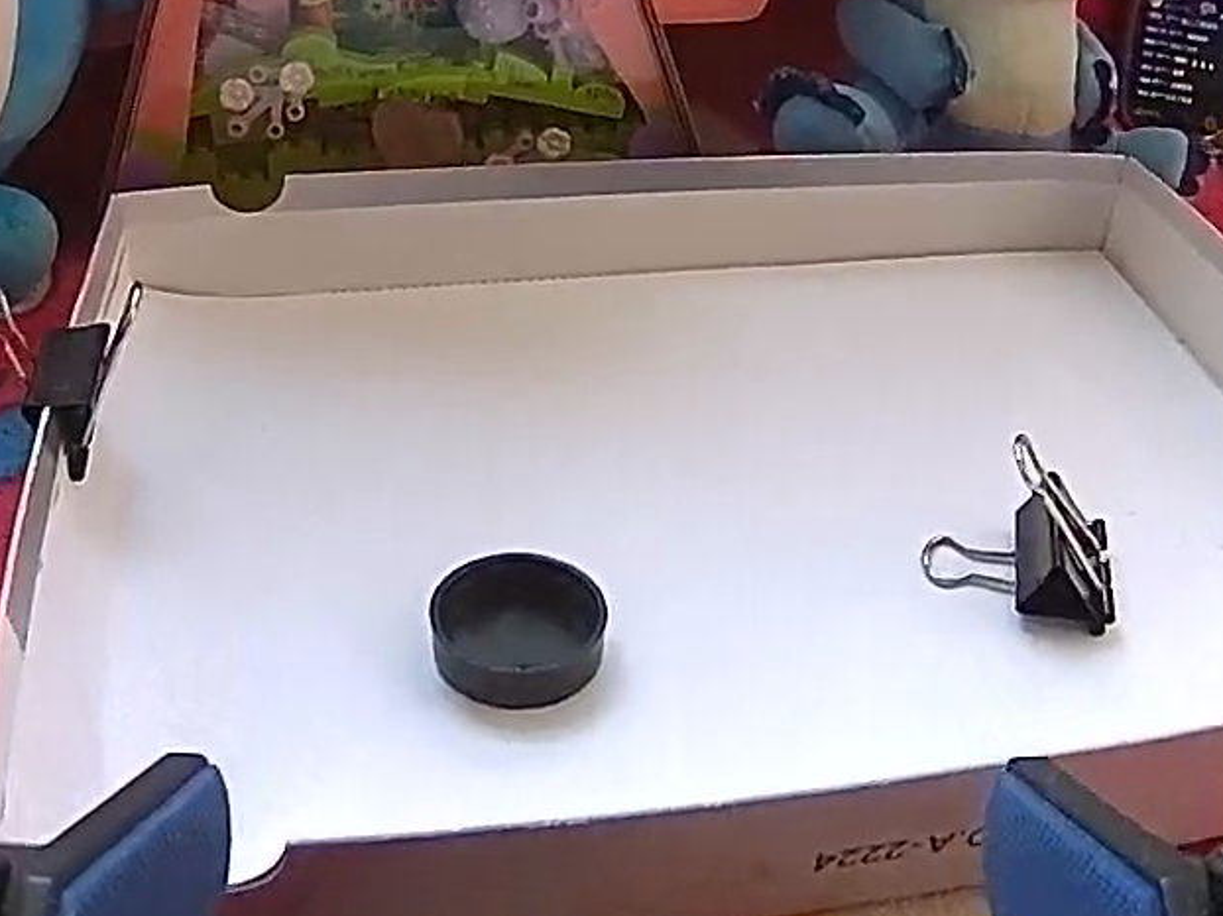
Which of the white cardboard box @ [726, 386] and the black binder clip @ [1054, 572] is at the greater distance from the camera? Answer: the white cardboard box
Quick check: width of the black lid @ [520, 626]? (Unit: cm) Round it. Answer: ~3 cm
